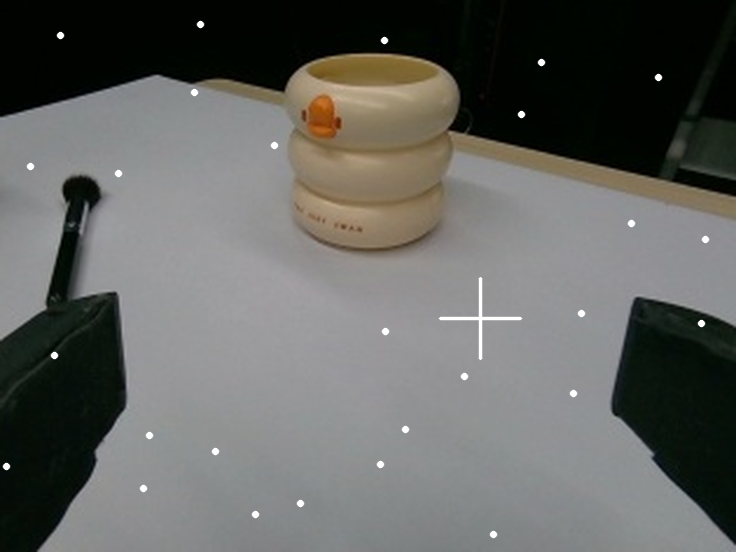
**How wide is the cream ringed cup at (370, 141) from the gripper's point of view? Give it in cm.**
roughly 9.7 cm

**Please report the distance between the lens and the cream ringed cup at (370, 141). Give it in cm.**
27.3 cm.

